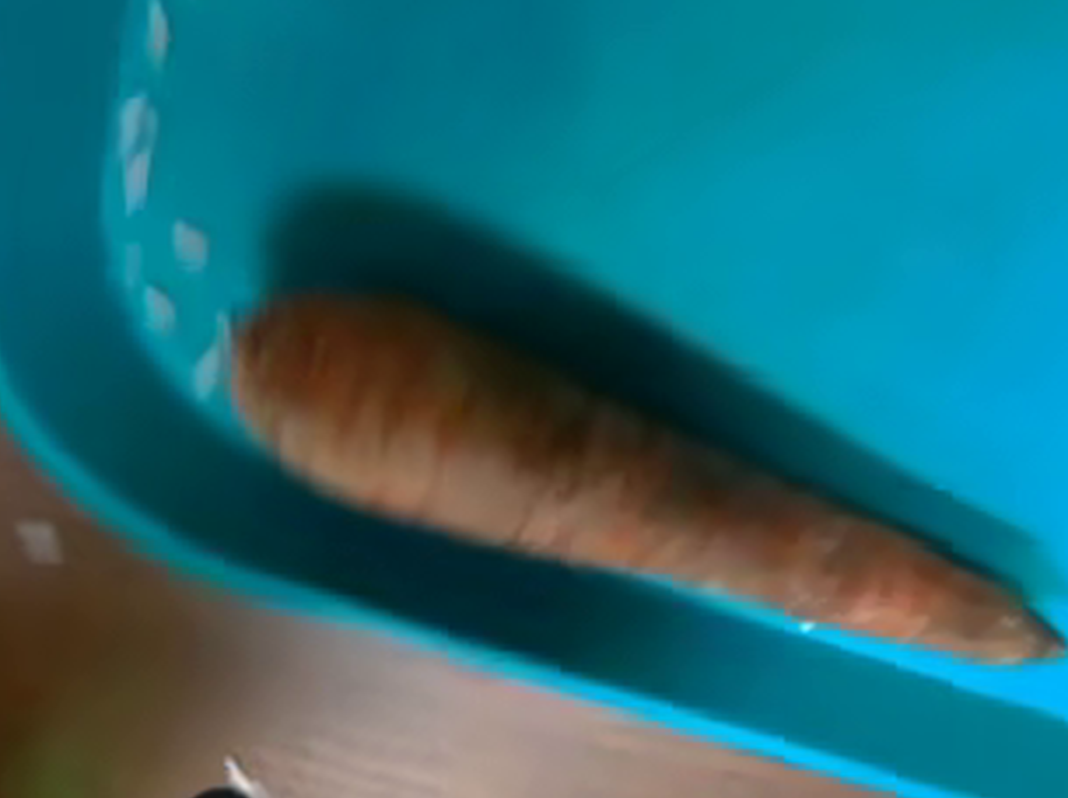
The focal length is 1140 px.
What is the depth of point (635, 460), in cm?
14.6
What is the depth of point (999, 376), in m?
0.159
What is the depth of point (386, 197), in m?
0.148
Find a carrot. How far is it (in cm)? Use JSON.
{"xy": [600, 477], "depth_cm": 14.4}
